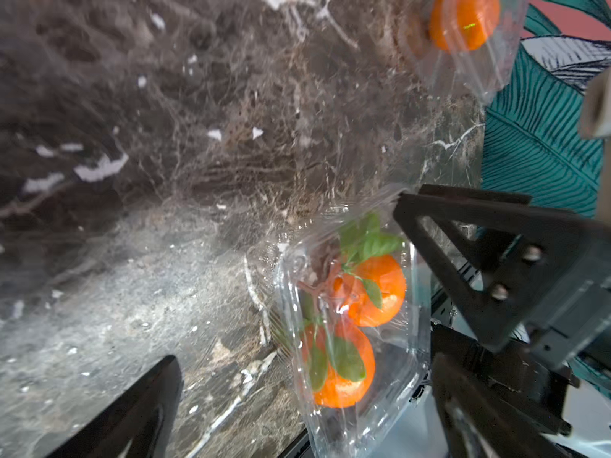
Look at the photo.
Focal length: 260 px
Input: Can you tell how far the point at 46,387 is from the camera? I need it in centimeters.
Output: 12.0
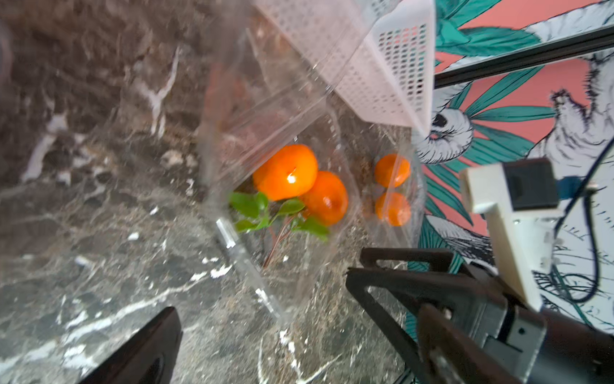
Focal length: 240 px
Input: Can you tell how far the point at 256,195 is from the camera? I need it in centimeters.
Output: 22.7
